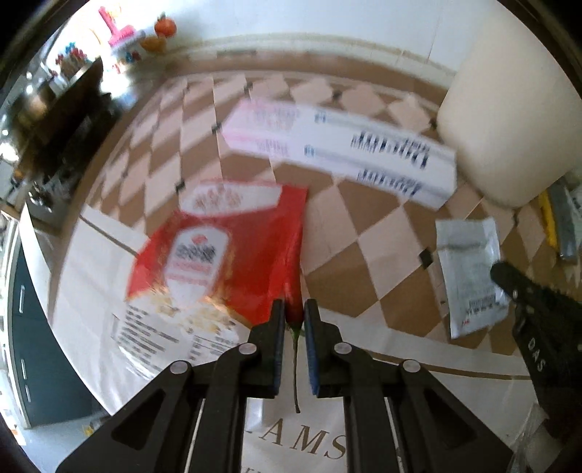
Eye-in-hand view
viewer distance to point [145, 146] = 9.9 in
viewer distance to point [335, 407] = 5.8 in
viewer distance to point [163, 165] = 9.3 in
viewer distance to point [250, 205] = 7.8 in
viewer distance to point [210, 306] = 6.1 in
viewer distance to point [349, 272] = 6.9 in
